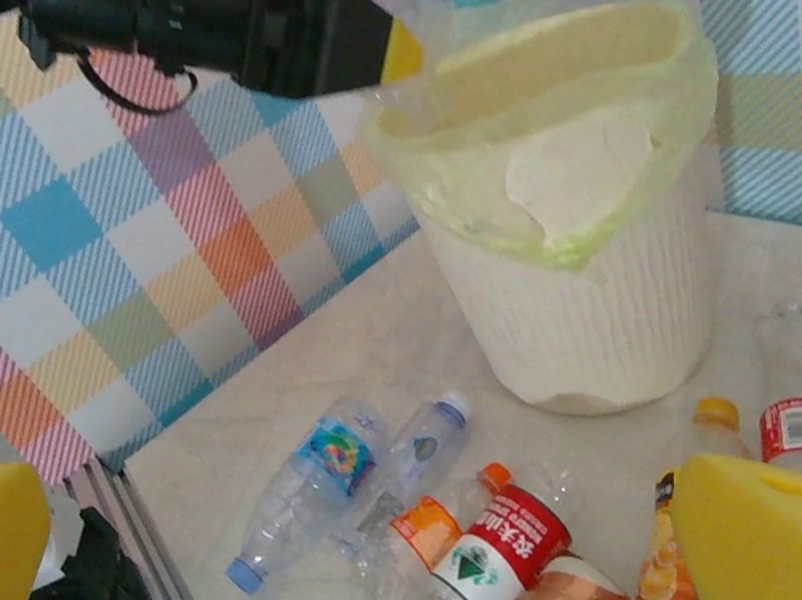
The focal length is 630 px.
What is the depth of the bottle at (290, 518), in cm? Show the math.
Physical size ≈ 19.8 cm
Edge pixels: (238, 585), (376, 412)
Apparent size = √((376 − 238)² + (585 − 412)²) = 221 px
Depth = focal length × physical size ÷ apparent size = 630 × 19.8 ÷ 221 = 56.4 cm
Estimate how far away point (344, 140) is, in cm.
95.9
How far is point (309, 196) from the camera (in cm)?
94.5
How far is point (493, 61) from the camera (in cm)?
61.9
